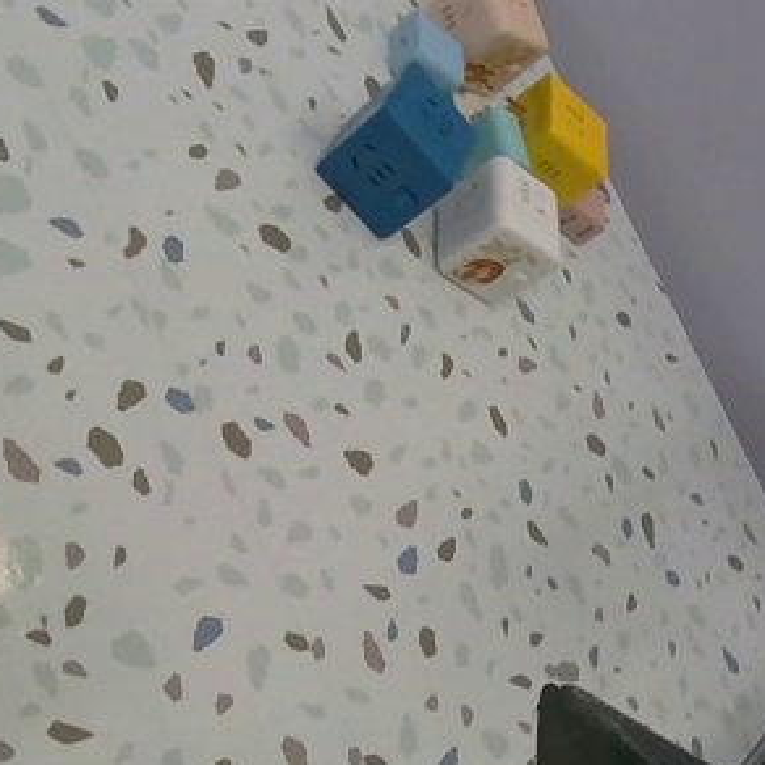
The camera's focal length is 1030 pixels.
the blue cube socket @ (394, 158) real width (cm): 8
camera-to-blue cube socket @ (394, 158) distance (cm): 56
